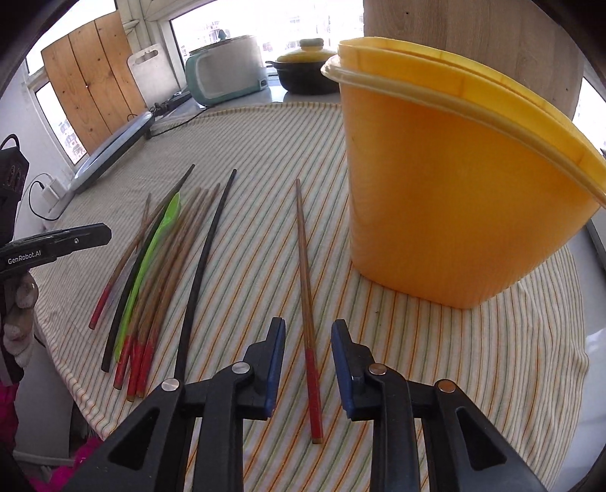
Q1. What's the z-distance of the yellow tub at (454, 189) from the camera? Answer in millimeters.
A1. 66 mm

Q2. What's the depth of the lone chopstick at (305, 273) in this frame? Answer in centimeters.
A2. 16.6 cm

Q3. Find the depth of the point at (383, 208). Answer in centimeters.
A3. 9.5 cm

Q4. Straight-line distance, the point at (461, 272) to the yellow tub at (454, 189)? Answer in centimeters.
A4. 5.8 cm

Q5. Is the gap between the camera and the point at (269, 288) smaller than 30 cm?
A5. yes

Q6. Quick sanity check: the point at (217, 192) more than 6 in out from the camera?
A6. yes

